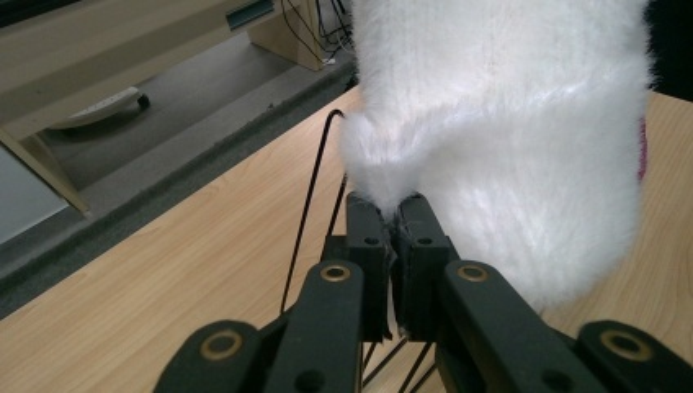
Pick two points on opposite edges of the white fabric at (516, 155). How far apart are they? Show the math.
Real span ≈ 10.1 cm
Edge pixels: (342, 155), (639, 155)
Span in the image = 639 - 342 = 297 px
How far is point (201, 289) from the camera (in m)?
0.356
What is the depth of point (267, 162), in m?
0.471
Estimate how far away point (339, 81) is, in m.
1.717
